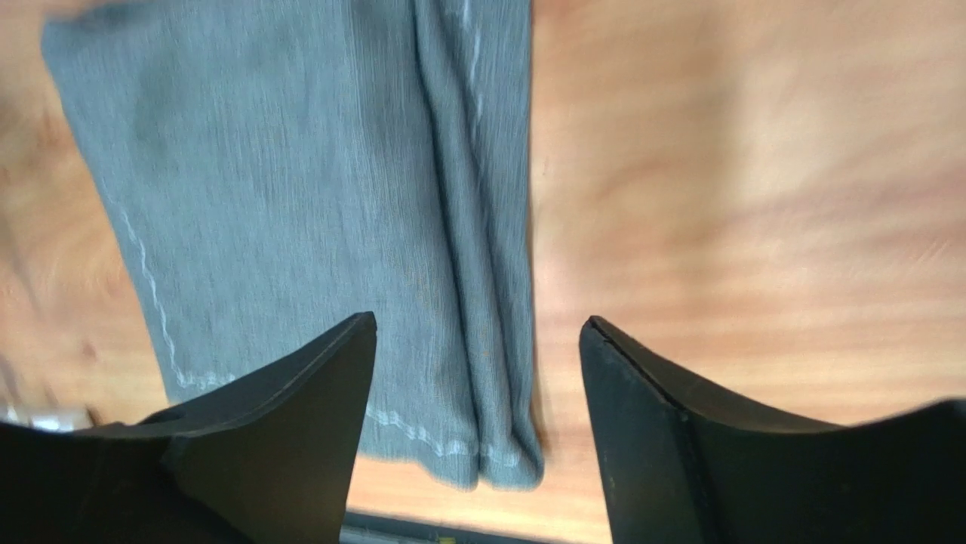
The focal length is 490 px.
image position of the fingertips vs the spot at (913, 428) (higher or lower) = higher
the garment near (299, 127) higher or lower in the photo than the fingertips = higher
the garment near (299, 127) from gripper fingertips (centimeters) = 15
